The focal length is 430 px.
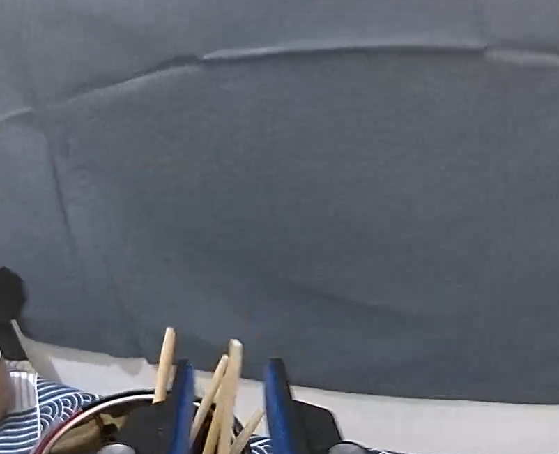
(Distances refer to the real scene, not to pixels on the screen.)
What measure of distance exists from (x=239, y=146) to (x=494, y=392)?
322mm

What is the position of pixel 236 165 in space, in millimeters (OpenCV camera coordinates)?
(-34, -49, 341)

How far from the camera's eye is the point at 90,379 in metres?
0.521

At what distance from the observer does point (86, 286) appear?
1.476 ft

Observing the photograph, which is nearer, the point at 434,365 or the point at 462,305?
the point at 462,305

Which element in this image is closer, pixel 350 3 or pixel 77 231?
pixel 350 3

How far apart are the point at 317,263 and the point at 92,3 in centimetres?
30.2

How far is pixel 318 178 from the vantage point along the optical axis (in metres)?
0.325

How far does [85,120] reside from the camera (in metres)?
0.366

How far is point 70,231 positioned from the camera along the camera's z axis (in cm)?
42.6

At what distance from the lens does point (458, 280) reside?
12.68 inches

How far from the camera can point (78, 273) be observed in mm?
447

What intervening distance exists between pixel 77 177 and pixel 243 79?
0.666 ft

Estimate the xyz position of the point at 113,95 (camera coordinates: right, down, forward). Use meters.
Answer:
(-0.142, -0.119, 0.347)

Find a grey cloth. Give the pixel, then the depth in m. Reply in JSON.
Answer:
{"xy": [362, 153], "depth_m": 0.309}

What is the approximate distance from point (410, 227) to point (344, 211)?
0.053 metres

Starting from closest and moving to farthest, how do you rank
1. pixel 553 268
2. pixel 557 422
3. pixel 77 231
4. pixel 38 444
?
pixel 38 444 → pixel 553 268 → pixel 557 422 → pixel 77 231

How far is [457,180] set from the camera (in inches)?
11.59
